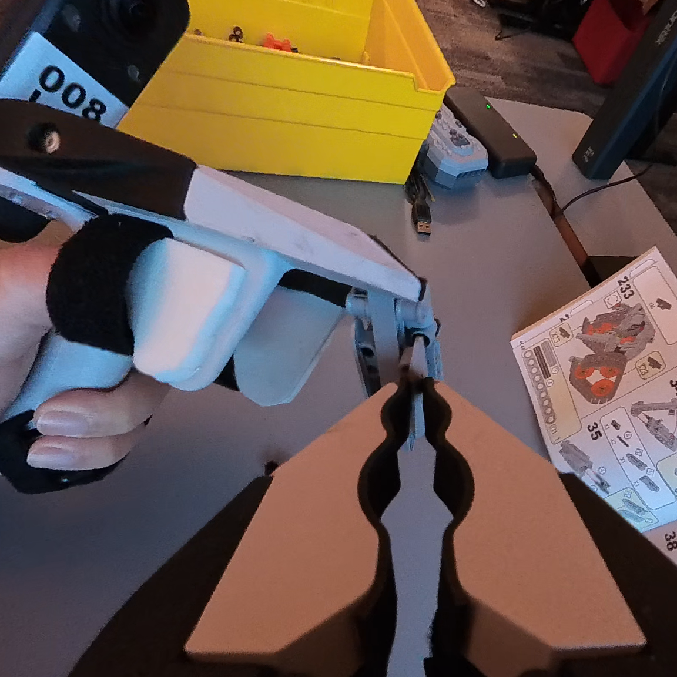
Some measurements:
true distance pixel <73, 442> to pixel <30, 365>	0.03 m.
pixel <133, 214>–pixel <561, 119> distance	0.66 m.
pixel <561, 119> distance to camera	0.65 m.
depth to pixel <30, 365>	0.17 m.
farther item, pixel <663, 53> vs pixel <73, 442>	Pixel <663, 53>.
